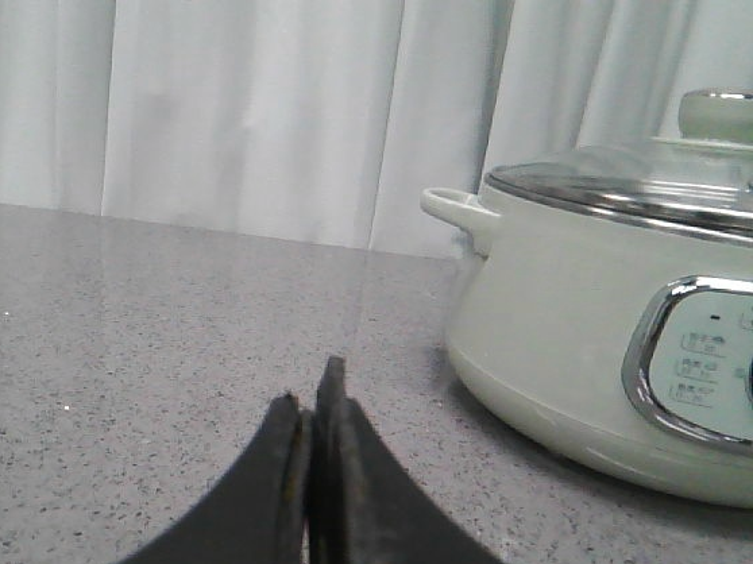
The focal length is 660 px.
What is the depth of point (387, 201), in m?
0.771
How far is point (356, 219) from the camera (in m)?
0.780
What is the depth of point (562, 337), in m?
0.319
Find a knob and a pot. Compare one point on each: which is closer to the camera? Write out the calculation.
Knob: pixel (715, 114), depth ≈ 35.7 cm
Pot: pixel (591, 337), depth ≈ 30.9 cm
Comparison: 30.9 < 35.7
Closer to the camera: pot
